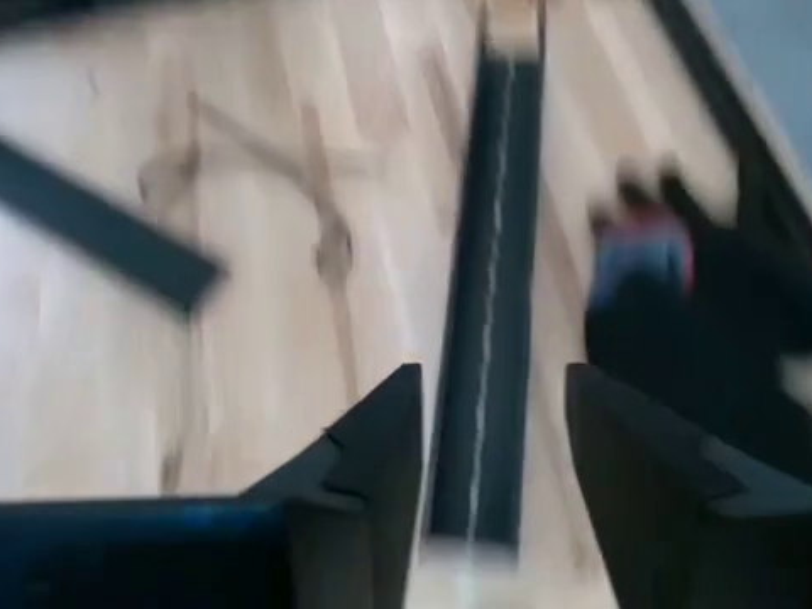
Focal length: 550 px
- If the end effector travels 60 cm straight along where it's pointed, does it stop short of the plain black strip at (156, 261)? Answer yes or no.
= No
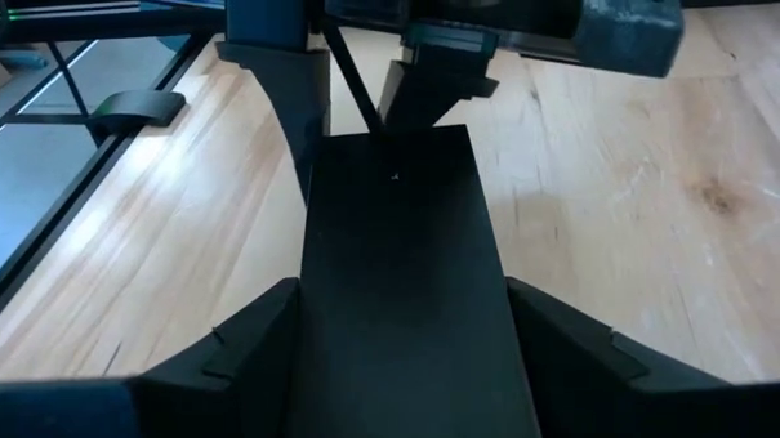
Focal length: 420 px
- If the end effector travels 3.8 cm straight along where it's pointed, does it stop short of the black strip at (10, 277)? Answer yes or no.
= Yes
